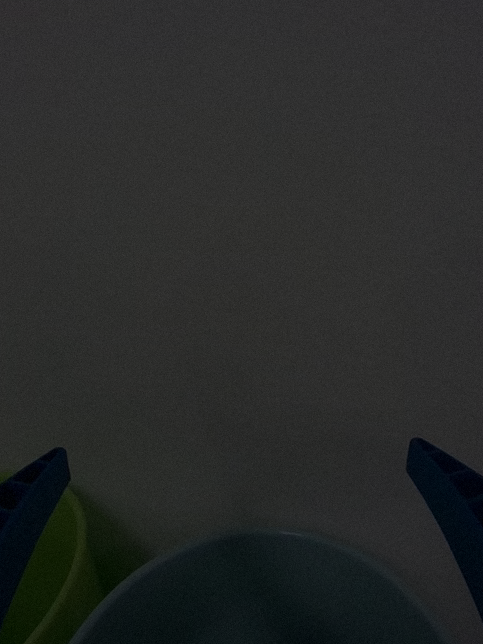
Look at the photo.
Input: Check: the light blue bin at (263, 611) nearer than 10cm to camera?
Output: Nope
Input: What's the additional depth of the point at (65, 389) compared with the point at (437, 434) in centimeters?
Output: 6.3
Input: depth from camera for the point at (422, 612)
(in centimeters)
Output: 18.5
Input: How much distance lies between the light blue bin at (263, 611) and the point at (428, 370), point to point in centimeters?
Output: 16.0
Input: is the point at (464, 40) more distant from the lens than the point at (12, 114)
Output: Nope
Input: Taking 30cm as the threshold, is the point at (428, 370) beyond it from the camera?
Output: Nope
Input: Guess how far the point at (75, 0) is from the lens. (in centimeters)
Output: 17.7
